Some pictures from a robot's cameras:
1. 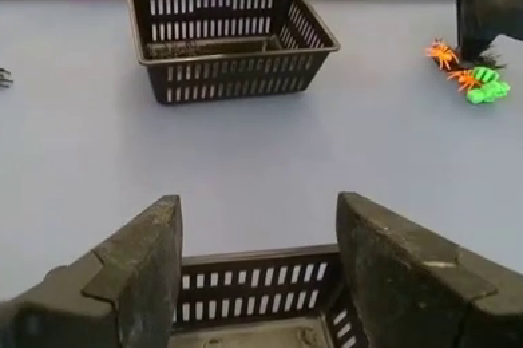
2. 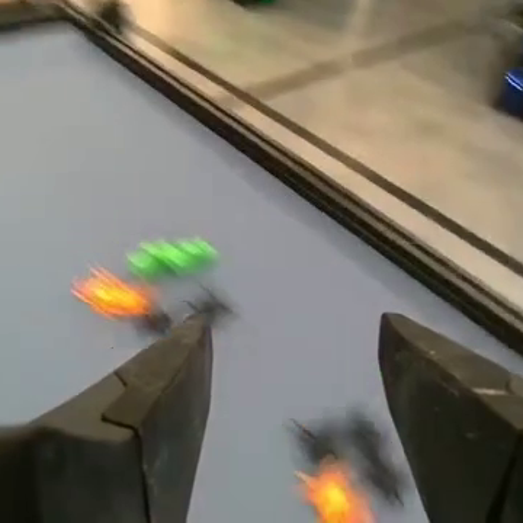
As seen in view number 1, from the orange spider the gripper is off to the left.
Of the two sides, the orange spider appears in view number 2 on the left.
